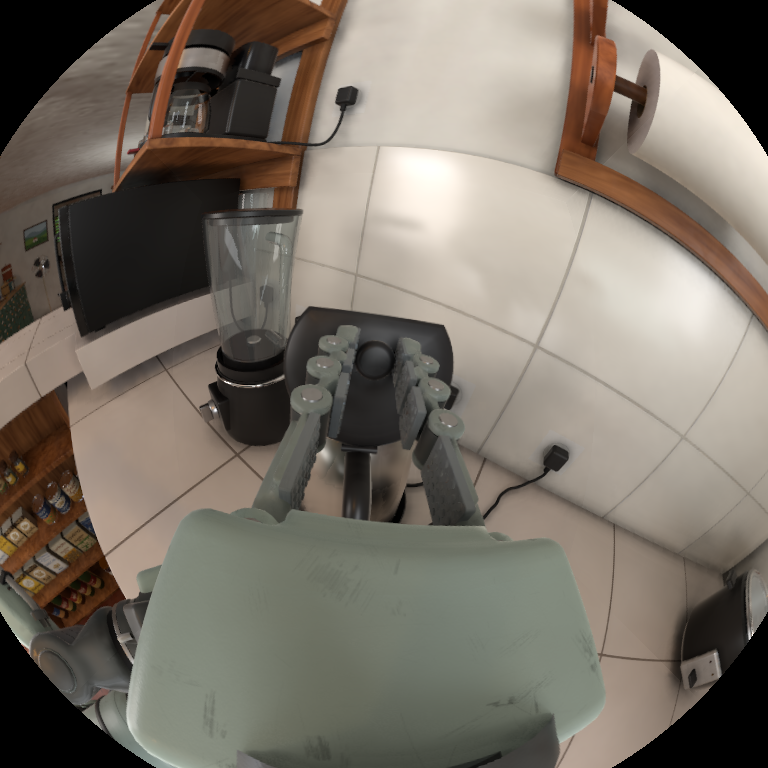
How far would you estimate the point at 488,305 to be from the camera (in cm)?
36.5

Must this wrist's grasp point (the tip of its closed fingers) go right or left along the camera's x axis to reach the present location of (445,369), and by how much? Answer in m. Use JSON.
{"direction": "right", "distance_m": 0.048}

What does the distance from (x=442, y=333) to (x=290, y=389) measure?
0.112m

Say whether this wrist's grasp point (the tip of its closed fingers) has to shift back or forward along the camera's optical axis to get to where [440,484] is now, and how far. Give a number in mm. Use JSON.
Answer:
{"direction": "back", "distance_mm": 66}

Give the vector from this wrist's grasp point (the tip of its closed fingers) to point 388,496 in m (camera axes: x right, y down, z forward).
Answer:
(0.009, 0.129, 0.116)

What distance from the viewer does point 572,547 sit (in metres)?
0.333

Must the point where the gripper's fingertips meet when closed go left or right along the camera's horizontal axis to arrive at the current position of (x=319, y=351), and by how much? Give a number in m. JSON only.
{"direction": "left", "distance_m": 0.028}

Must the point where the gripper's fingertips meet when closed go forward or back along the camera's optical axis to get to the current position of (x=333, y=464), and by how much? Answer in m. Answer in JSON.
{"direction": "forward", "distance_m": 0.073}

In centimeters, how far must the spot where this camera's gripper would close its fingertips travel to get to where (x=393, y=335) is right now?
3.3

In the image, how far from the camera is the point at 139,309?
396mm

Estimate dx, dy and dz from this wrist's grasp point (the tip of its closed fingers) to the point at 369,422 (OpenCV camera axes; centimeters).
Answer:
(-0.6, 3.9, 4.1)

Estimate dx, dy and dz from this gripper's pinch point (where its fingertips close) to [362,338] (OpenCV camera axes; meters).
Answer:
(-0.009, -0.018, 0.021)

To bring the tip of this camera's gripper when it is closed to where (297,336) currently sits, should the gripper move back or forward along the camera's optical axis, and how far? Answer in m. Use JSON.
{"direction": "forward", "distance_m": 0.019}

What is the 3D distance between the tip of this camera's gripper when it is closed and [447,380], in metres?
0.065

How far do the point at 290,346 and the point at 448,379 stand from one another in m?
0.112

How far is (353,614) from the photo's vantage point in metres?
0.029

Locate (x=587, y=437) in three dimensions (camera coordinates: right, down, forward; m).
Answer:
(0.340, 0.089, 0.354)

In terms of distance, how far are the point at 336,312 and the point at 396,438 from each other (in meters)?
0.102

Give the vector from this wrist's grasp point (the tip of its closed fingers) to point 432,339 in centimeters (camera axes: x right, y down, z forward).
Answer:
(3.7, -1.8, 2.7)

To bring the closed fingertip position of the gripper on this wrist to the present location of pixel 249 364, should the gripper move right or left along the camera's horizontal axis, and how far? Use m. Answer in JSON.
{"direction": "left", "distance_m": 0.188}
